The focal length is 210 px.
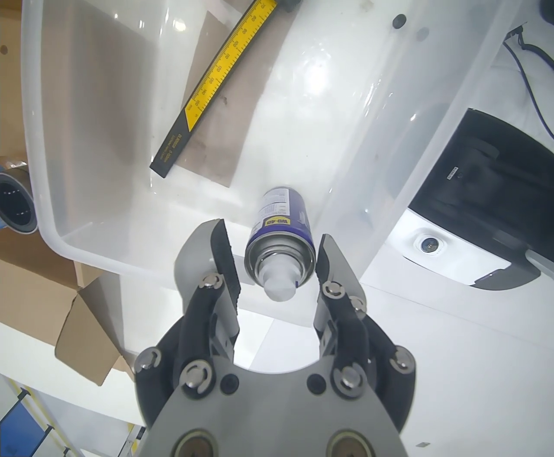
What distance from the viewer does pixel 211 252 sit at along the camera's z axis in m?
0.11

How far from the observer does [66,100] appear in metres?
0.10

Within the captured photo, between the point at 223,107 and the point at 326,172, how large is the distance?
0.341 feet

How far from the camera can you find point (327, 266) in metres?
0.11

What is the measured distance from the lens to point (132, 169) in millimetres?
187

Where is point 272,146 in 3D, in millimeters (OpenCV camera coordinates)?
(0, -80, 180)

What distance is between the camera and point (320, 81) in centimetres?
15.7

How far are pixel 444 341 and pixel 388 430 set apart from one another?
1.72 meters

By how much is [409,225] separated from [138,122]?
69.1 cm

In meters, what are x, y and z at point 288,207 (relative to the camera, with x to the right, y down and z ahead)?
(0.010, -0.021, 0.143)

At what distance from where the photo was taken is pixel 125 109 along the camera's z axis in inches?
6.08

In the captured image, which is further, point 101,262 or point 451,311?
point 451,311

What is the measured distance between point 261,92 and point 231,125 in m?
0.04

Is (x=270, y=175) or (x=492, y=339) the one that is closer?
(x=270, y=175)

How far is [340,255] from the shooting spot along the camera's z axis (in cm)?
11.5

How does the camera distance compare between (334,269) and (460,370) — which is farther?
(460,370)

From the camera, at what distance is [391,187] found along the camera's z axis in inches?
4.48

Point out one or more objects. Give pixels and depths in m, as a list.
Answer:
- spray can (283, 218): 0.129 m
